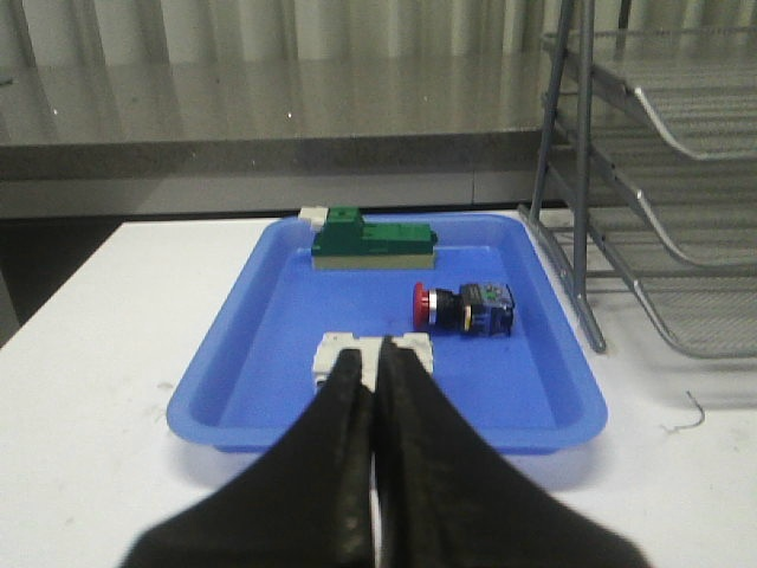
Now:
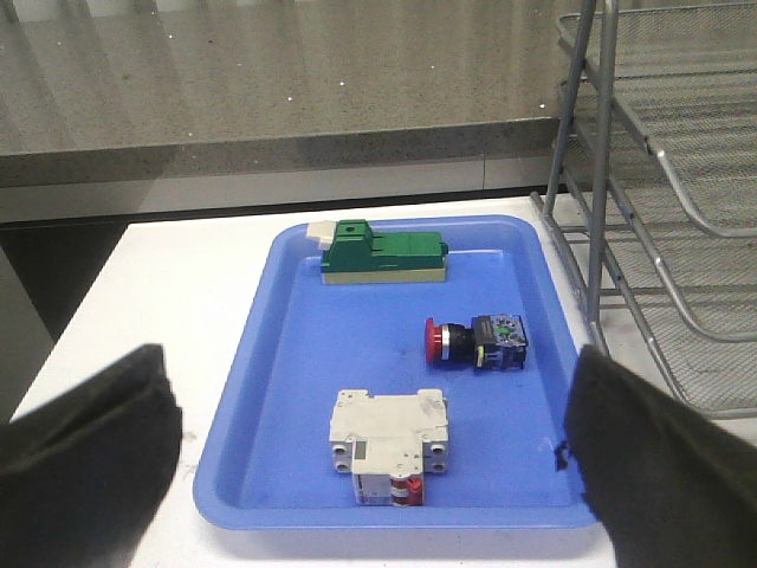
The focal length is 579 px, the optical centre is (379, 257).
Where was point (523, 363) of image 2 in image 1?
[510, 329]
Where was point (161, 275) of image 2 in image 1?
[151, 261]
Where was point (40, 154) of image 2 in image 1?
[45, 147]
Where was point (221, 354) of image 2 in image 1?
[206, 322]
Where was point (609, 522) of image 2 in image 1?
on the gripper
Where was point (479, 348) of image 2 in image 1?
[466, 308]
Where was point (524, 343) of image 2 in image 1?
[511, 305]
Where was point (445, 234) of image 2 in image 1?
[435, 226]
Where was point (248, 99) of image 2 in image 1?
[250, 116]
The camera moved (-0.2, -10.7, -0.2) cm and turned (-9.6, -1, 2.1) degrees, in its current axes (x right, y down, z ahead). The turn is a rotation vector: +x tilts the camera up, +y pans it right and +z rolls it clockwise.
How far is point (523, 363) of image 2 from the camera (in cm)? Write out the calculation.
Same point in image 1: (510, 329)
Lens distortion: small
Corrected for the turn = (510, 329) rotated by (9.6, 1, -2.1) degrees = (521, 227)
Disparity in y = 227 - 363 = -136 px
Pixels from centre = 227 - 257 = -30 px
Depth = (focal length * move down - pixels from centre * move ahead) / disparity = (579 * (-10.7) - (-30) * (-0.2)) / (-136) = (-6195.3 - 6) / (-136) = -6201.3 / (-136) = 45.6 cm
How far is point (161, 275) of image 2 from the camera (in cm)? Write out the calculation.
Same point in image 1: (151, 261)
Lens distortion: small
Corrected for the turn = (151, 261) rotated by (9.6, 1, -2.1) degrees = (159, 172)
Disparity in y = 172 - 275 = -103 px
Pixels from centre = 172 - 257 = -85 px
Depth = (focal length * move down - pixels from centre * move ahead) / disparity = (579 * (-10.7) - (-85) * (-0.2)) / (-103) = (-6195.3 - 17) / (-103) = -6212.3 / (-103) = 60.3 cm
